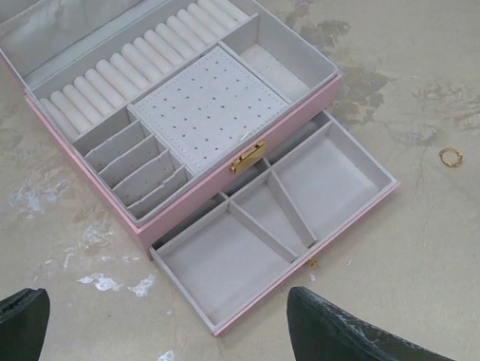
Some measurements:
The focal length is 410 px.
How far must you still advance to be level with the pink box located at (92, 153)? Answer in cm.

19.5 cm.

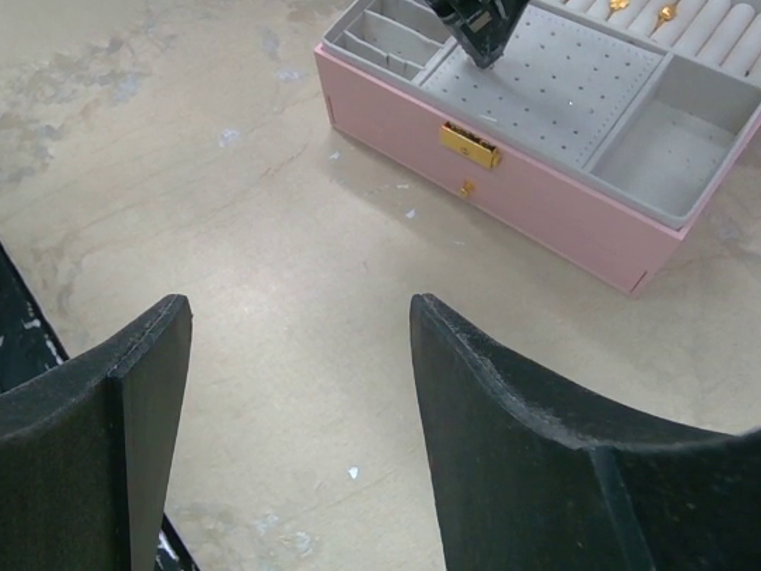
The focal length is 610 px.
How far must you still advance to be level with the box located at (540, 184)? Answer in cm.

14.5 cm.

